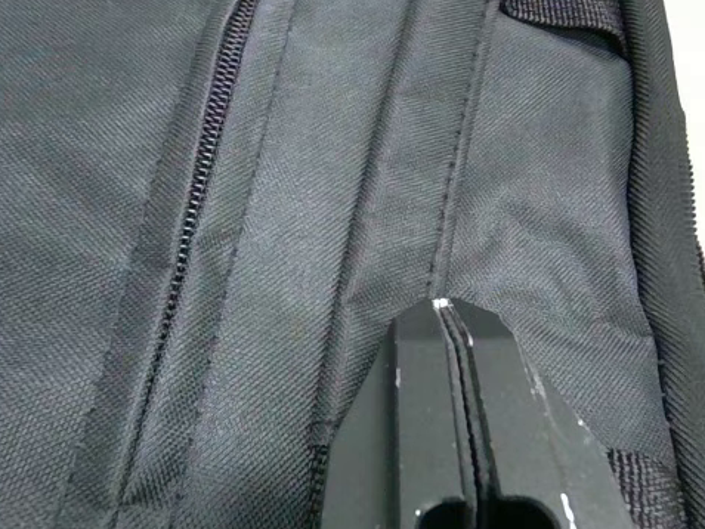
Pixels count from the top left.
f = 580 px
**Camera distance of the spot at (24, 393)? In centimetres, please. Digits only.**
9.0

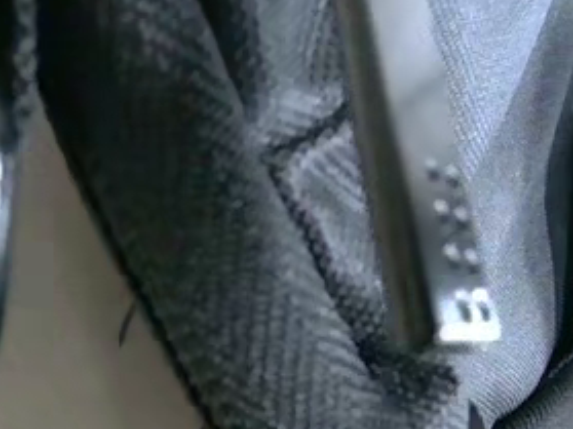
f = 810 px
**Camera distance of the spot at (212, 405)? In centimetres, please. Digits only.**
6.0

